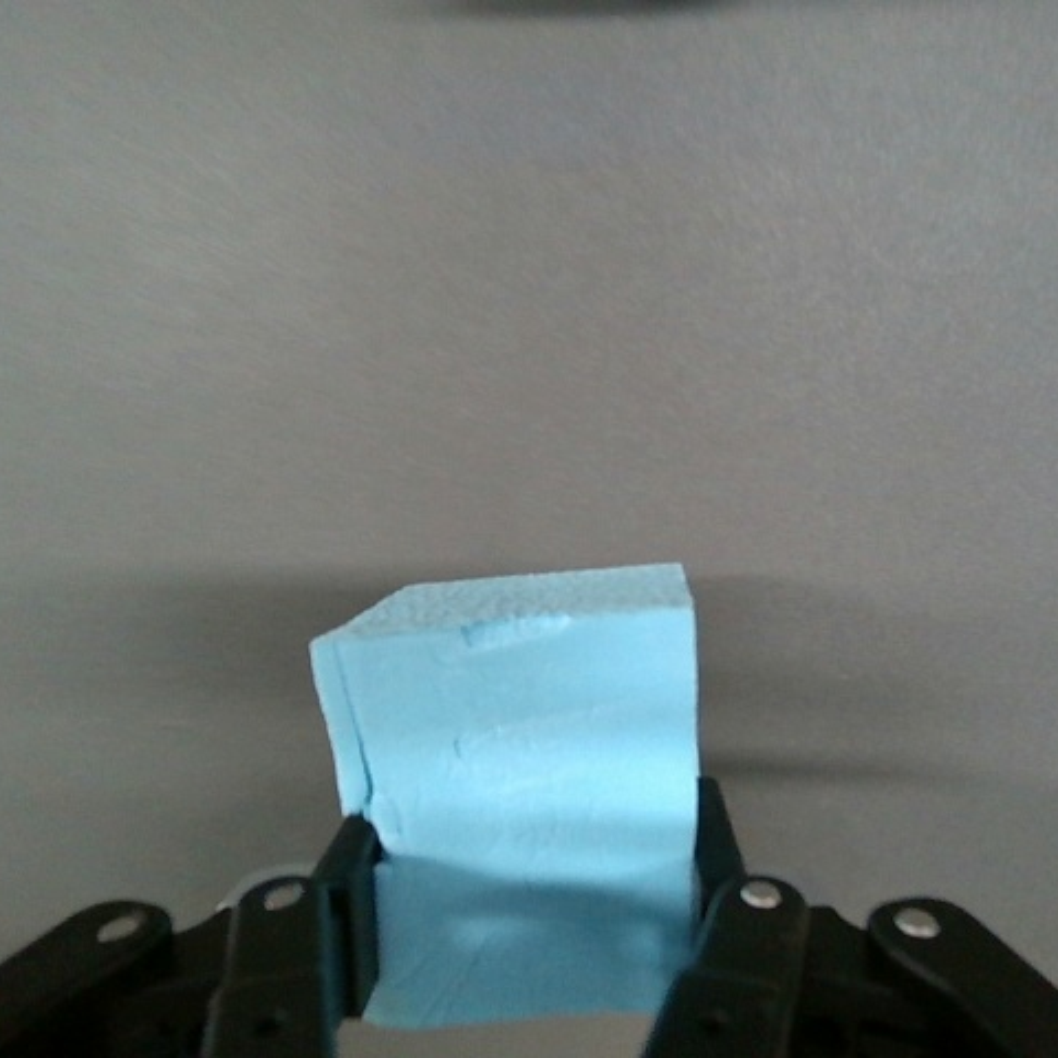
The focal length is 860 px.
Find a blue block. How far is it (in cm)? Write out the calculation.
Position in the image: (514, 715)
Edges: (346, 812), (695, 784)
Apparent size = √((695 − 346)² + (812 − 784)²) = 350 px
True size ≈ 5.2 cm
Distance from the camera = focal length × true size ÷ apparent size = 860 × 5.2 ÷ 350 = 12.8 cm
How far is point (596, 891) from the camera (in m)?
0.13
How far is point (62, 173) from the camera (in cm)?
20.8
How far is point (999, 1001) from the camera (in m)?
0.09
